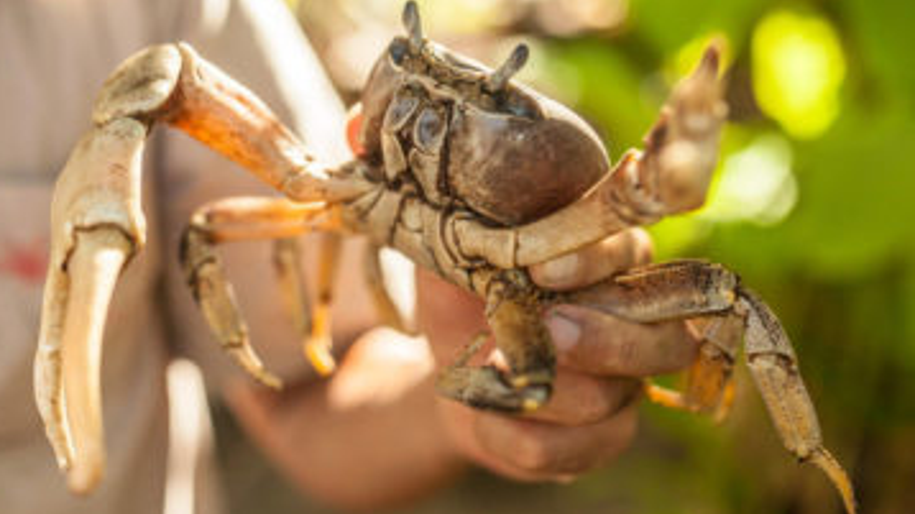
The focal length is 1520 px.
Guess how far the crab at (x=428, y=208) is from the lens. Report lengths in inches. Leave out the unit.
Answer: 19.6
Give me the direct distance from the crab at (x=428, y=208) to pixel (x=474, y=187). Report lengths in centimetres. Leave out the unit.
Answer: 2.0
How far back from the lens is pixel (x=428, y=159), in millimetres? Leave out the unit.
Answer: 497
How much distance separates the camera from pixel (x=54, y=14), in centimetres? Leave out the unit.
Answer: 64.2
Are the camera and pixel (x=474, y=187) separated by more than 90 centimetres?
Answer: Nope
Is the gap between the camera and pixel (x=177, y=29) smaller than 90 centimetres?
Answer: Yep
